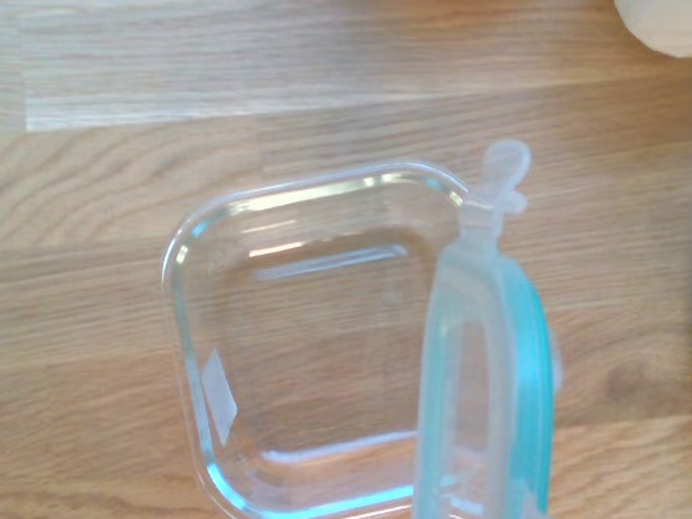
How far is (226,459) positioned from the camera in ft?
1.131

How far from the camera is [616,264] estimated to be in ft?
1.177

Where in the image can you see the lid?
[480, 405]

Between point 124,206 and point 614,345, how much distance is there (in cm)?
22.6

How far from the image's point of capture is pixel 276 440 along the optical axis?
0.346 metres

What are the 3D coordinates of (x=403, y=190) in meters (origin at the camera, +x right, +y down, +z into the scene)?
(0.026, -0.031, 0.358)

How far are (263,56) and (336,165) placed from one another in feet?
0.193

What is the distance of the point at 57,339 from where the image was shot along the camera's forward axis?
346 mm

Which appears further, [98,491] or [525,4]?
[525,4]

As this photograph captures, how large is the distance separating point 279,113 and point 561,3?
13.8cm

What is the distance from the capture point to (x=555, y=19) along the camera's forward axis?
36.8 cm

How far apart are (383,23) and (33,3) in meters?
0.154

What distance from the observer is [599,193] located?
1.186ft

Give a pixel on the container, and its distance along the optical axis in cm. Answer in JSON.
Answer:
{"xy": [302, 365], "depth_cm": 34.9}

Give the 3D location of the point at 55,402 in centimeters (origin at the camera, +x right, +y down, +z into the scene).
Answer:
(-12.5, 6.2, 34.4)

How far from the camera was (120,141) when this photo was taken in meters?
0.355

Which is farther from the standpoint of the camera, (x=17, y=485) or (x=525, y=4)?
(x=525, y=4)

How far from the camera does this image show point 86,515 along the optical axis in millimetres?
340
